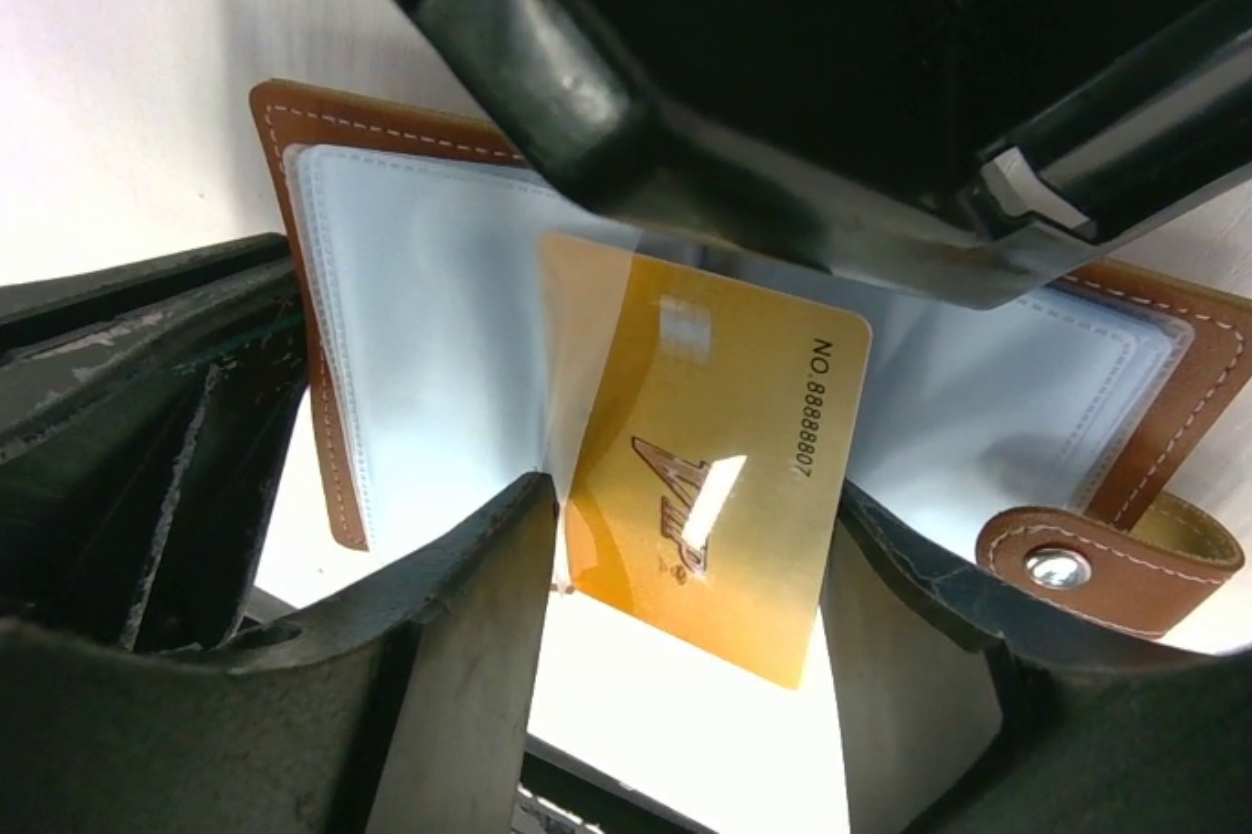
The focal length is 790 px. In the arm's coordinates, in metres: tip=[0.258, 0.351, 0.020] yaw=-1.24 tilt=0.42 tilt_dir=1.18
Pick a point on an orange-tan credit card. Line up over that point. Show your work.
Orange-tan credit card: pixel (700, 505)
Where the gripper would land: (680, 486)
Error right in the picture ≈ 0.007 m
Error up in the picture ≈ 0.004 m
Picture right, in the arm's axes = (cos(yaw), sin(yaw)) = (cos(-1.24), sin(-1.24)) = (0.325, -0.946)
Picture up, in the arm's axes = (-sin(yaw), cos(yaw)) = (0.946, 0.325)
Move = error right · picture right + error up · picture up = 0.007 · (0.325, -0.946) + 0.004 · (0.946, 0.325) = (0.006, -0.005) m
Target = tip + move = (0.258, 0.351) + (0.006, -0.005) = (0.264, 0.346) m
Length of the move = √(0.006² + (-0.005)²) = 0.008 m
Already lined up (within 0.02 m)? 0.008 < 0.02, so yes
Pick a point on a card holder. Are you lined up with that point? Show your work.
Card holder: pixel (1152, 551)
Where the gripper would land: (680, 486)
Error right in the picture ≈ 0.077 m
Error up in the picture ≈ 0.013 m (measured in the arm's xy plane; from this camera angle, the point appears below the landing spot)
Picture right, in the arm's axes = (cos(yaw), sin(yaw)) = (cos(-1.24), sin(-1.24)) = (0.325, -0.946)
Picture up, in the arm's axes = (-sin(yaw), cos(yaw)) = (0.946, 0.325)
Move = error right · picture right + error up · picture up = 0.077 · (0.325, -0.946) + 0.013 · (0.946, 0.325) = (0.037, -0.069) m
Target = tip + move = (0.258, 0.351) + (0.037, -0.069) = (0.295, 0.282) m
Length of the move = √(0.037² + (-0.069)²) = 0.078 m
Lined up (within 0.02 m)? 0.078 ≥ 0.02, so no
